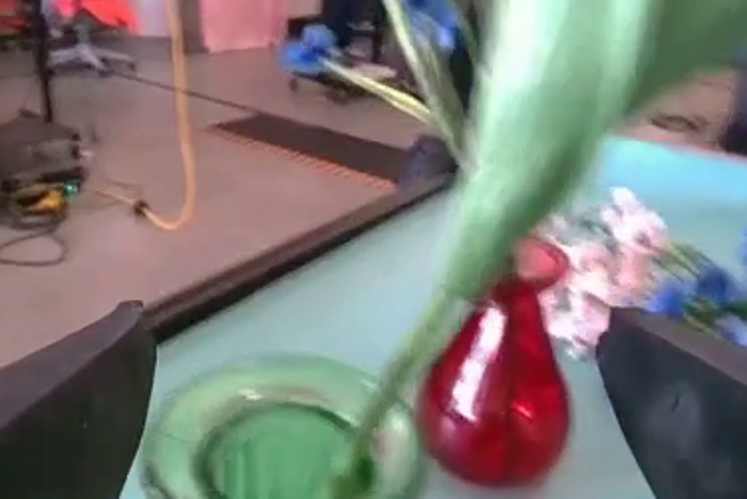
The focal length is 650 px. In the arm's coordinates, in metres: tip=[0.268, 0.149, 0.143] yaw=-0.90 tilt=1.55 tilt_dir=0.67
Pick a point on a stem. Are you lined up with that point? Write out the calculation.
Stem: at (555, 94)
Going straight down, the gripper lands at: (375, 408)
Gap right in the image ≈ 0.018 m
Gap up in the image ≈ -0.011 m, after correcting for the viewing angle (in raw pixels, the point is above the landing spot)
Image right, in the arm's axes = (cos(yaw), sin(yaw)) = (cos(-0.90), sin(-0.90)) = (0.622, -0.783)
Image up, in the arm's axes = (-sin(yaw), cos(yaw)) = (0.783, 0.622)
Move = gap right · image right + gap up · image up = 0.018 · (0.622, -0.783) + (-0.011) · (0.783, 0.622) = (0.003, -0.021) m
Target = tip + move = (0.268, 0.149) + (0.003, -0.021) = (0.271, 0.128) m
Distance to move = √(0.003² + (-0.021)²) = 0.021 m
Lined up (within 0.02 m)? 0.021 ≥ 0.02, so no
